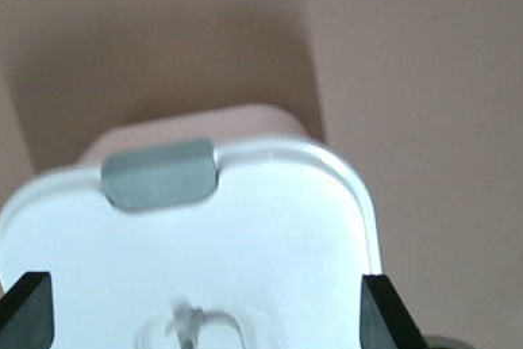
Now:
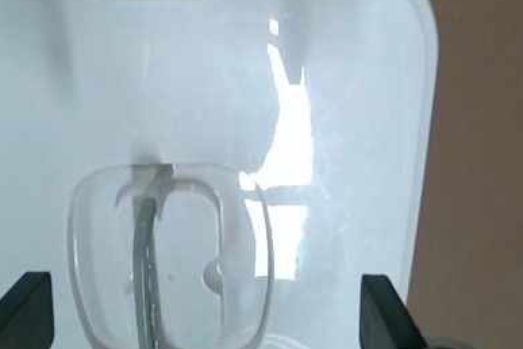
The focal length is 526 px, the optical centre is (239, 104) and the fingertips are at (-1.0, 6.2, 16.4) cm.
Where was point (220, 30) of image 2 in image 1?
[216, 221]
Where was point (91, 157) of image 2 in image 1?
[143, 310]
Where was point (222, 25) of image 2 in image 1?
[216, 217]
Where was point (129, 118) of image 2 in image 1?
[164, 283]
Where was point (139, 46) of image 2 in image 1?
[162, 239]
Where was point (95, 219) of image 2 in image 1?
out of view
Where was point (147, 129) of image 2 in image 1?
[178, 288]
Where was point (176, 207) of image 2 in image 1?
[208, 334]
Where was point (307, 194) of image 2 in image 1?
[299, 314]
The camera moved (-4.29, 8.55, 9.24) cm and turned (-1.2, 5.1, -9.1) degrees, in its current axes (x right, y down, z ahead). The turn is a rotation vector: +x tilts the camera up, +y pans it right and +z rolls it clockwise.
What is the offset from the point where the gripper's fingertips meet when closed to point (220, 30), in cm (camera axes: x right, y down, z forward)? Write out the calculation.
Match in image 1: (216, 221)
Lens distortion: small
Without the rotation = (216, 221) rotated by (1.2, -5.1, 9.1) degrees = (152, 202)
Shift in y = 202 - 30 = 172 px
Pixels from centre = 202 - 104 = 98 px
Depth = (focal length * move down - pixels from centre * move ahead) / shift = (526 * 8.55 - 98 * 9.24) / 172 = (4497.3 - 905.52) / 172 = 3591.78 / 172 = 20.9 cm
Right of the camera = (x - centre x) * depth / focal length = (220 - 239) * 20.9 / 526 = -0.8 cm
Down from the camera = (y - centre y) * depth / focal length = (30 - 104) * 20.9 / 526 = -2.9 cm
From the fingertips = (right, down, depth) - fingertips = (-0.8, -2.9, 20.9) - (-1.0, 6.2, 16.4) = (0.2, -9.1, 4.5) cm
Between the fingers? no
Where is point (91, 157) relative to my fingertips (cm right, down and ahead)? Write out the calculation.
Match in image 1: (143, 310)
Lens distortion: small
Without the rotation = (143, 310) rotated by (1.2, -5.1, 9.1) degrees = (64, 280)
Shift in y = 280 - 157 = 123 px
Pixels from centre = 280 - 104 = 176 px
Depth = (focal length * move down - pixels from centre * move ahead) / shift = (526 * 8.55 - 176 * 9.24) / 123 = (4497.3 - 1626.24) / 123 = 2871.06 / 123 = 23.3 cm
Right of the camera = (x - centre x) * depth / focal length = (91 - 239) * 23.3 / 526 = -6.6 cm
Down from the camera = (y - centre y) * depth / focal length = (157 - 104) * 23.3 / 526 = 2.3 cm
From the fingertips = (right, down, depth) - fingertips = (-6.6, 2.3, 23.3) - (-1.0, 6.2, 16.4) = (-5.6, -3.9, 6.9) cm
Between the fingers? no
